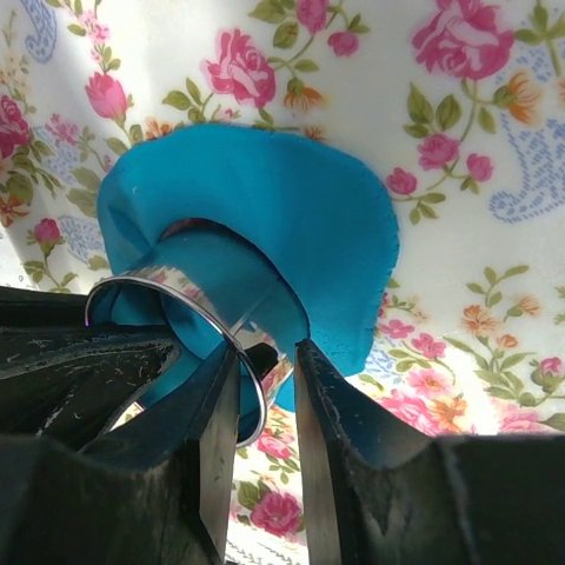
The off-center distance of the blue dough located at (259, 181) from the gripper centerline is 0.2 cm left.
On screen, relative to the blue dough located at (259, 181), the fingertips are lower.
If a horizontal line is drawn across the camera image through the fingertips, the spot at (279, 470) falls below it.
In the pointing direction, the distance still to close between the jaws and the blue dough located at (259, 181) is 3.3 cm.
